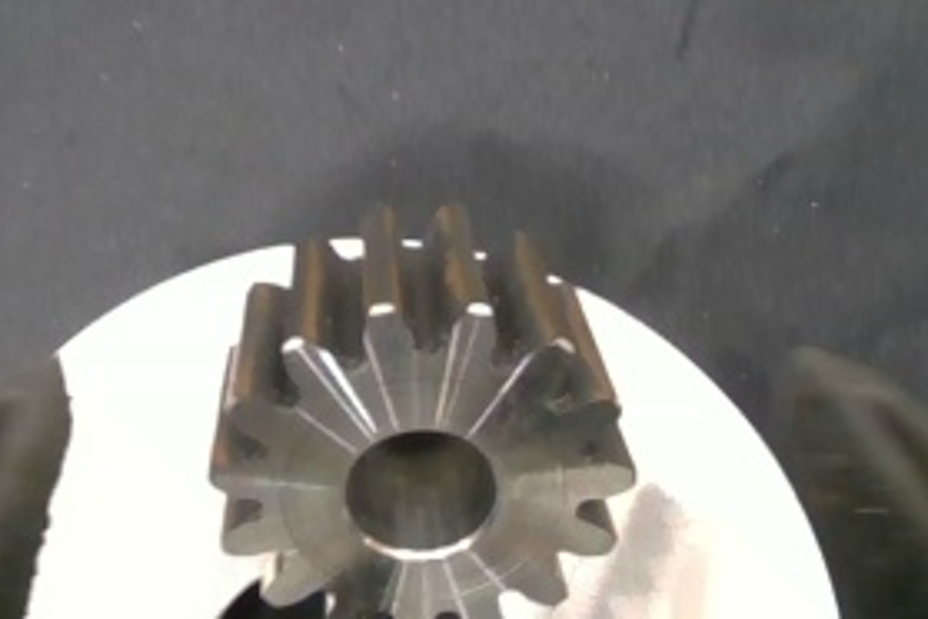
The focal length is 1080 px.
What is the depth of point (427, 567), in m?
0.112
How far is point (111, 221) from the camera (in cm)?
16.0
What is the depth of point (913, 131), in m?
0.148
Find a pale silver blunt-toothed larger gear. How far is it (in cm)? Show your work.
Pixel: (424, 464)
Edge pixels: (216, 463), (615, 391)
Size in the image = √((615 - 216)² + (463 - 391)²) = 405 px
Real size ≈ 4.0 cm
Distance = focal length × real size / size in the image = 1080 × 4.0 / 405 = 10.7 cm
